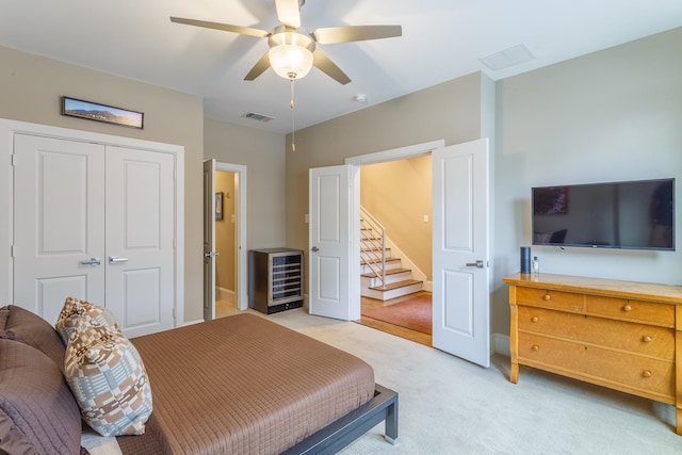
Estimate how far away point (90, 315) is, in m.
1.565
